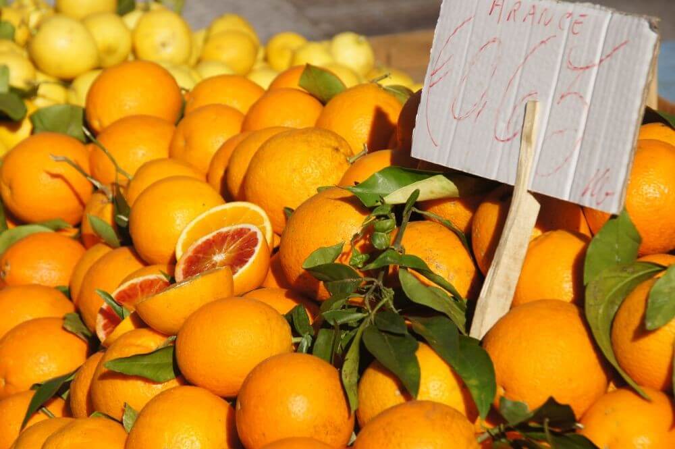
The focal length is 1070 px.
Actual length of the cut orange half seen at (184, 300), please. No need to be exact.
65mm.

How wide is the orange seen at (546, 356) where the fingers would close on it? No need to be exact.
75mm.

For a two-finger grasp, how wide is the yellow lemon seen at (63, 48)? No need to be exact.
70mm.

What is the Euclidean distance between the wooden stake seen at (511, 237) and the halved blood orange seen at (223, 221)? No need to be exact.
239mm.

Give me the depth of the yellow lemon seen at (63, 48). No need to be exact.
1219mm.

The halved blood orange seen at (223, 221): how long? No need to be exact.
66mm.

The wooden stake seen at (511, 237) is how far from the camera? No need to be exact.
659mm.

